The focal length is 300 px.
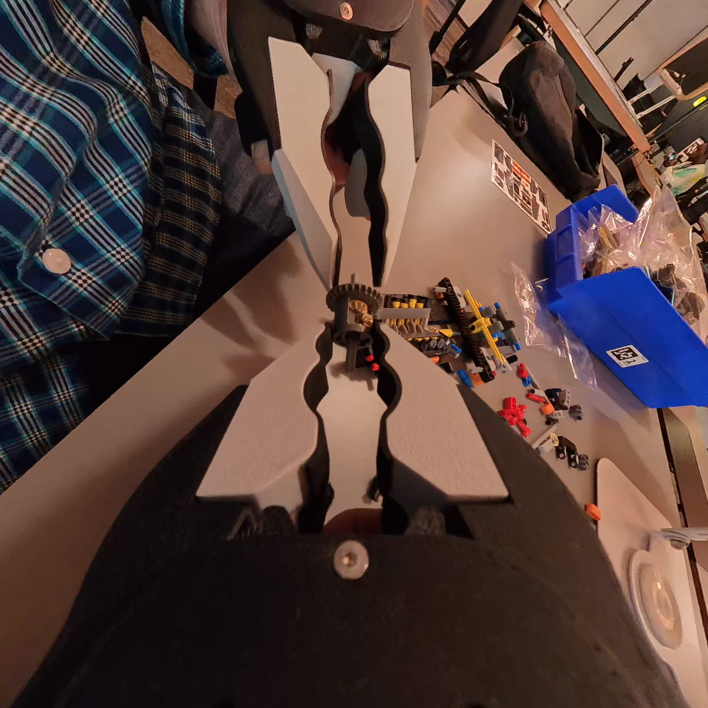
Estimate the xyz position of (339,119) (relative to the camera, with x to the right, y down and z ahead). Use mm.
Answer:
(-8, -129, 164)

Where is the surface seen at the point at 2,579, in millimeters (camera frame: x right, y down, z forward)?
(-121, 77, 102)

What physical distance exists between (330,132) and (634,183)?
5666 millimetres

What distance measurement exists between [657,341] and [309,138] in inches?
18.77

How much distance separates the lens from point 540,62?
575 mm

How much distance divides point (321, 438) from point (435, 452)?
0.093 feet

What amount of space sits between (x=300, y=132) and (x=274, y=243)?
0.634 feet

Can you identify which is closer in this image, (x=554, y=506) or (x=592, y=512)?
(x=554, y=506)

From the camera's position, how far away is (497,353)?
260 millimetres

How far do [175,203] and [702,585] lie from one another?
0.69 metres

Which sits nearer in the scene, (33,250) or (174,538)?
(174,538)

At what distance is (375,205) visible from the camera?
155mm

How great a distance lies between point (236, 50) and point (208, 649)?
176mm

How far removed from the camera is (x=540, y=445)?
28.0cm

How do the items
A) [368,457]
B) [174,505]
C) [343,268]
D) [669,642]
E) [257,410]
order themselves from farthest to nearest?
[669,642] → [343,268] → [368,457] → [257,410] → [174,505]

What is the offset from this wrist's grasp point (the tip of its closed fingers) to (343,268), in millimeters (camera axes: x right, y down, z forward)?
(-9, -54, 87)

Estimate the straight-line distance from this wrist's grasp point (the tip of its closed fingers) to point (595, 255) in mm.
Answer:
441

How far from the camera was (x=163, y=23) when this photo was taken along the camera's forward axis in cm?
17.9

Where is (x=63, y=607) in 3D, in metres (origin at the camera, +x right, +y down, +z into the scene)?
(-0.104, 0.091, 0.107)

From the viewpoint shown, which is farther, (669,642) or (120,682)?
(669,642)

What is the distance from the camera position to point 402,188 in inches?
6.00

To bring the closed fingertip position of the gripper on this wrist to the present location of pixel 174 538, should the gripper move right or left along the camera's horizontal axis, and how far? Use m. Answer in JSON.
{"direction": "left", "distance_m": 0.034}

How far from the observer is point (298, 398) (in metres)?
0.09

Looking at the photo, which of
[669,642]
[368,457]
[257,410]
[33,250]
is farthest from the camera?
[669,642]

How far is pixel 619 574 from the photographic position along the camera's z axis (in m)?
0.27

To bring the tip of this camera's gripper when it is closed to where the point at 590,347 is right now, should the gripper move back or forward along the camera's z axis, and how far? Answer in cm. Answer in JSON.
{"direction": "forward", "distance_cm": 27.3}

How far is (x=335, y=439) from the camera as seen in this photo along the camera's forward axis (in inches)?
7.22
